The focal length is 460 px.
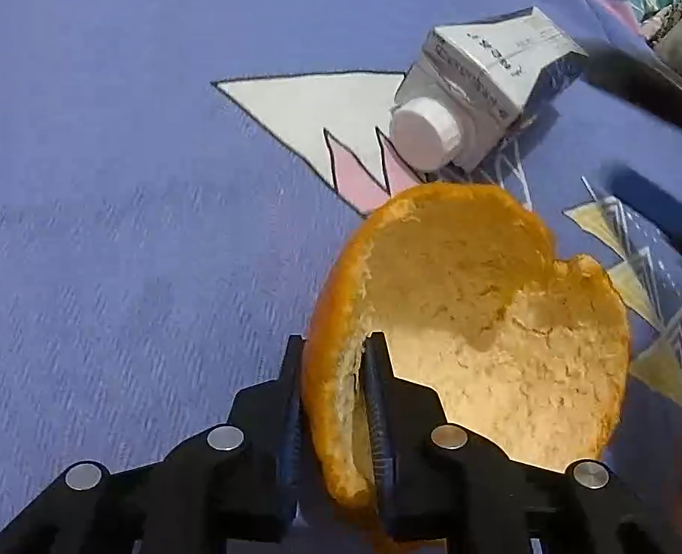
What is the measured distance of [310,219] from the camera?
5.96 inches

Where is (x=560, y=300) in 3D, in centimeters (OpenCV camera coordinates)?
(6.7, 0.8, 13.1)

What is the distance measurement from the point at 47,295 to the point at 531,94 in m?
0.177

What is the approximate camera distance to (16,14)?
0.436 ft

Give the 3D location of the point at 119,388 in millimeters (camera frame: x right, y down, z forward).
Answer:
(-58, 30, 110)

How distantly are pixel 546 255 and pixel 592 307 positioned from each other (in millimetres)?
23

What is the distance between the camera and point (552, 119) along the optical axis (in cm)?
24.0

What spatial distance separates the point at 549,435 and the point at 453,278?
5.6 centimetres

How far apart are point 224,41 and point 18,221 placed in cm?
10.9

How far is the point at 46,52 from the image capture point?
0.134 meters

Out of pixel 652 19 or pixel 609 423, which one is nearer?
pixel 609 423

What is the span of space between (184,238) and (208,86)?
6.3 centimetres

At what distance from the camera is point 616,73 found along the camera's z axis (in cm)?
11.9

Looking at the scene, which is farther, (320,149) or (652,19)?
(652,19)

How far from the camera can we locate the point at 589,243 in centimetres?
20.7

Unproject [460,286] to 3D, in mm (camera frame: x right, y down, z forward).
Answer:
(34, 3, 128)

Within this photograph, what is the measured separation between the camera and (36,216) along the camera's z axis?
115 millimetres

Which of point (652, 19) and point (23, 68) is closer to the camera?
point (23, 68)

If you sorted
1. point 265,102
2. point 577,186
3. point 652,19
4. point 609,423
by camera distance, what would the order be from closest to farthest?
point 609,423 < point 265,102 < point 577,186 < point 652,19

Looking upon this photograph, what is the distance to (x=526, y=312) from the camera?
13.3cm

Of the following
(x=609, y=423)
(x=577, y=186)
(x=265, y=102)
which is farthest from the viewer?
(x=577, y=186)

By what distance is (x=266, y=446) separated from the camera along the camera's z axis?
0.080 metres

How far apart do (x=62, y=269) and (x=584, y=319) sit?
0.511 feet
